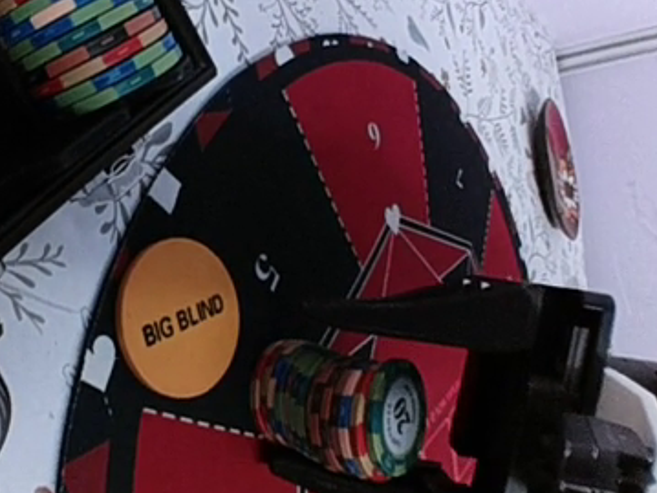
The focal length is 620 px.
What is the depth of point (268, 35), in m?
0.253
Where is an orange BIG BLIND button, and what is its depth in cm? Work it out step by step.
Location: (176, 301)
Edge pixels: (178, 239), (178, 398)
Apparent size = 398 - 239 = 159 px
Physical size ≈ 4.8 cm
Depth = focal length * physical size / apparent size = 620 * 4.8 / 159 = 18.7 cm
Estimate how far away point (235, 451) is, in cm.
20.0
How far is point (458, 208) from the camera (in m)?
0.389
